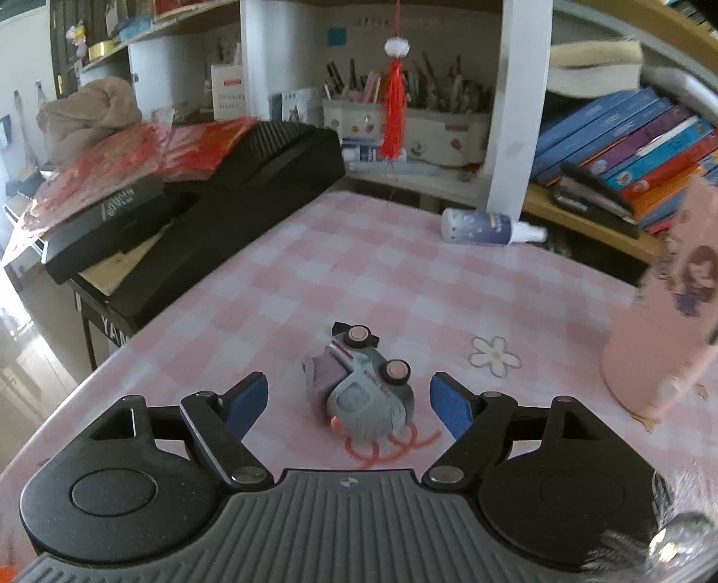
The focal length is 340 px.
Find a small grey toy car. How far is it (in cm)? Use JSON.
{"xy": [360, 391], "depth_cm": 15.9}
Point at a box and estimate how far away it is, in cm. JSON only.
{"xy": [228, 80], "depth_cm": 51.0}
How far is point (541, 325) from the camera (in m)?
0.24
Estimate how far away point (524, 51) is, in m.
0.22
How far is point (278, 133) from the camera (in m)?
0.41
